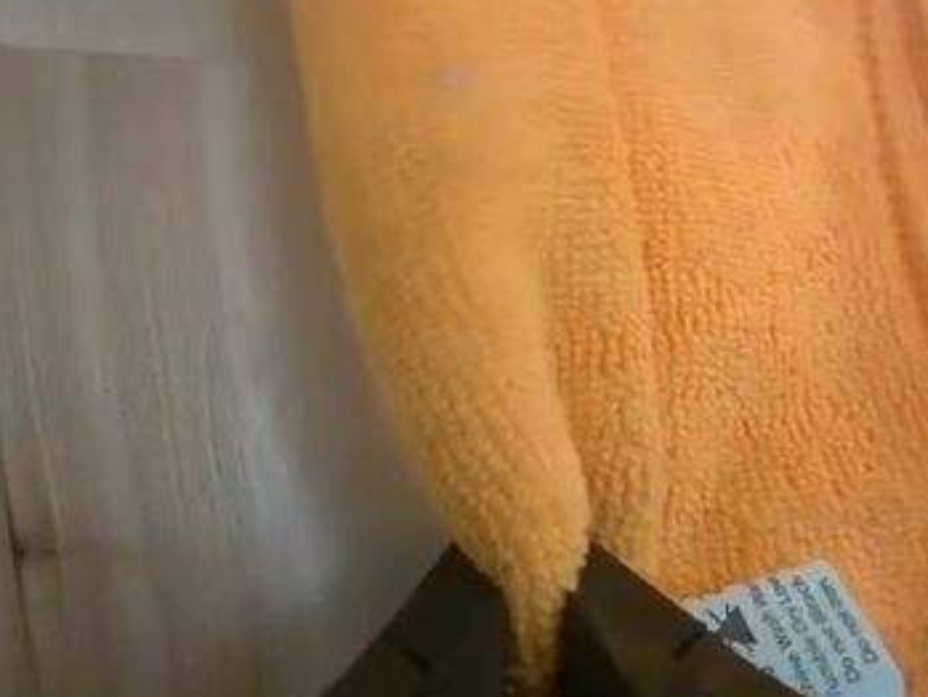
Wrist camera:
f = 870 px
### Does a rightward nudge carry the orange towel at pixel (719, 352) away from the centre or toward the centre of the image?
away from the centre

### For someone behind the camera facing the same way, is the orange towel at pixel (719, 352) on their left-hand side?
no

